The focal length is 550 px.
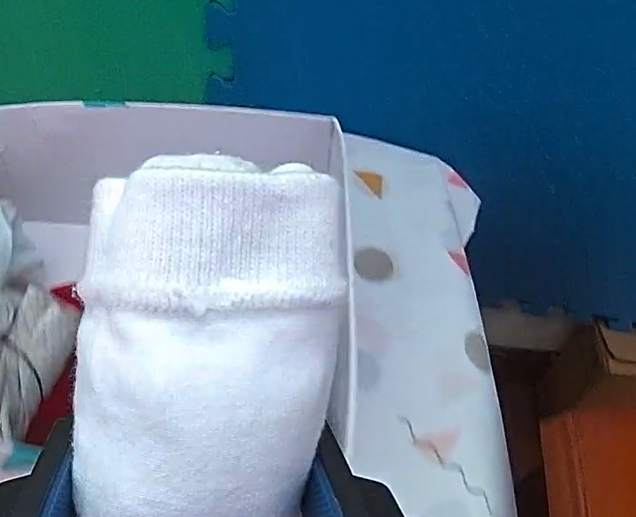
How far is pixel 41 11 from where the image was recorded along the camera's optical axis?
0.376m

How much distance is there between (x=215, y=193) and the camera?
0.254ft

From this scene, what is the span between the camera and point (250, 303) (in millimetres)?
79

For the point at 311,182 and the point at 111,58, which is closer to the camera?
the point at 311,182

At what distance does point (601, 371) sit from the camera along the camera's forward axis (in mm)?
638

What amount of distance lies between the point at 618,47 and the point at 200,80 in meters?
0.368

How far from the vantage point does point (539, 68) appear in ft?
1.378

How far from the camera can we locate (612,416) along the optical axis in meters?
0.295

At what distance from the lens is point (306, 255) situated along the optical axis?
3.28 inches

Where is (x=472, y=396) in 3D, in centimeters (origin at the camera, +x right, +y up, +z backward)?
(9.7, -8.1, -31.9)

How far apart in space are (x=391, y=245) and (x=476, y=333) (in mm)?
87

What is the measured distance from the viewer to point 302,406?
0.281 ft

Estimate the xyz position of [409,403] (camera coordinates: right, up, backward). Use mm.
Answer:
(56, -83, -309)

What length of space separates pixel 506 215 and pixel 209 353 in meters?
0.510

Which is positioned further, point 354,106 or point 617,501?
point 354,106

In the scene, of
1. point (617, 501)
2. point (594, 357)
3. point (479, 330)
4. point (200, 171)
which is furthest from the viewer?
point (594, 357)

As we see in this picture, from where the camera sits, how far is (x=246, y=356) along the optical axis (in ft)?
0.260

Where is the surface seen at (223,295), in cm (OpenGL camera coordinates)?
(-1.4, -0.5, -7.7)

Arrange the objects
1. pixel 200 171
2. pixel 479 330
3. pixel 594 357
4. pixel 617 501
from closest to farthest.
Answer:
pixel 200 171
pixel 617 501
pixel 479 330
pixel 594 357

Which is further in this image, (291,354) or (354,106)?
(354,106)

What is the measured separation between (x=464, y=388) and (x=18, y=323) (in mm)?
252

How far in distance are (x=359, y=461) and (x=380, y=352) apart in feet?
0.234

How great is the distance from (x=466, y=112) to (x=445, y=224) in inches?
4.49
